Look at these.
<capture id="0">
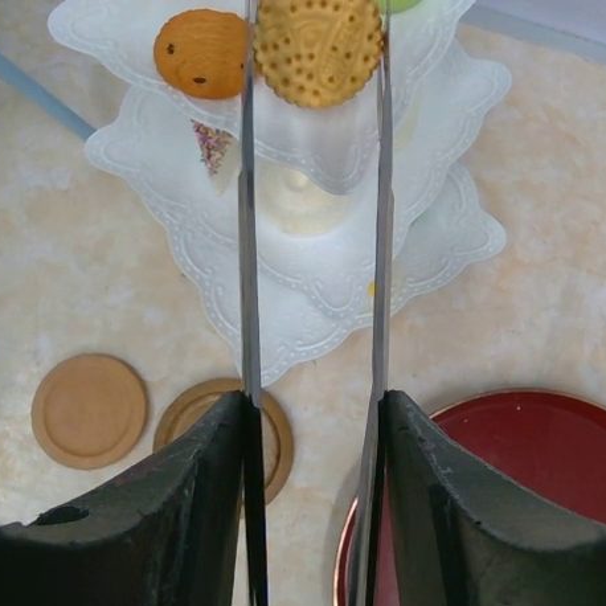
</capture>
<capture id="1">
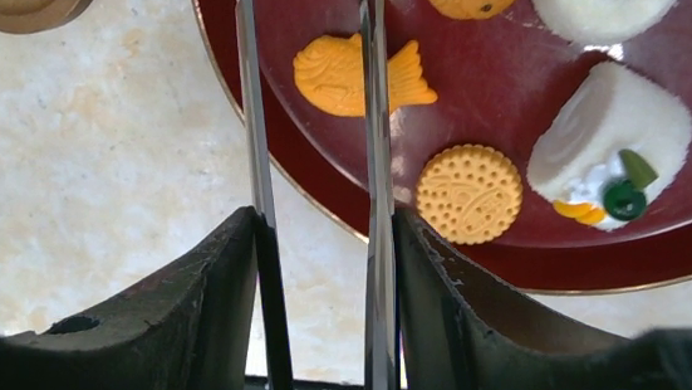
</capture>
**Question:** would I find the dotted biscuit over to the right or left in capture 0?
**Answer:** Left

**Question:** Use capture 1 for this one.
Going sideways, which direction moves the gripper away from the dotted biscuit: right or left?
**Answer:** Left

